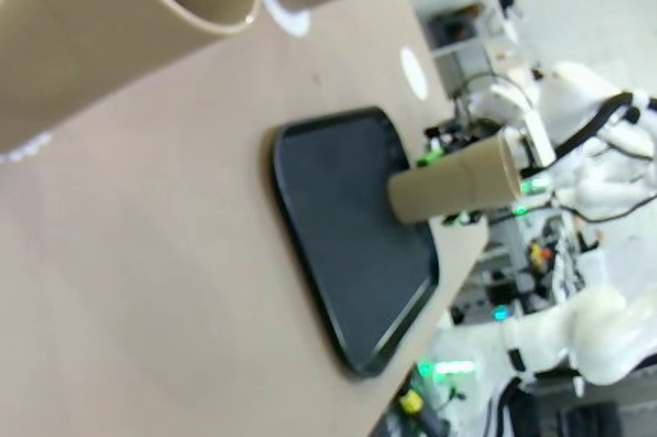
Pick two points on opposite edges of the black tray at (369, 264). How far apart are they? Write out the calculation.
Actual span ~ 26.2 cm
Opposite edges: (323, 119), (398, 345)
Apparent span = sqrt((398 - 323)**2 + (345 - 119)**2) = 238 px
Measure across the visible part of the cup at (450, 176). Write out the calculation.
Actual span ~ 7.2 cm
Opposite edges: (443, 156), (462, 211)
Apparent span = sqrt((462 - 443)**2 + (211 - 156)**2) = 58 px
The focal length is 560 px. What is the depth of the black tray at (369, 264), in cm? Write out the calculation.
Distance from the camera = focal length * actual span / apparent span = 560 * 26.2 / 238 = 61.6 cm
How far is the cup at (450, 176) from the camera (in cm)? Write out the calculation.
Distance from the camera = focal length * actual span / apparent span = 560 * 7.2 / 58 = 69.5 cm
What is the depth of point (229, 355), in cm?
39.5
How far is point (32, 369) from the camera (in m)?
0.257
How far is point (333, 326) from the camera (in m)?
0.506
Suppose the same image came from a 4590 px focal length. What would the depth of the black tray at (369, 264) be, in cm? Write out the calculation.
Distance from the camera = focal length * actual span / apparent span = 4590 * 26.2 / 238 = 505.3 cm
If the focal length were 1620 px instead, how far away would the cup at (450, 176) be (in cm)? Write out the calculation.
Distance from the camera = focal length * actual span / apparent span = 1620 * 7.2 / 58 = 201.1 cm
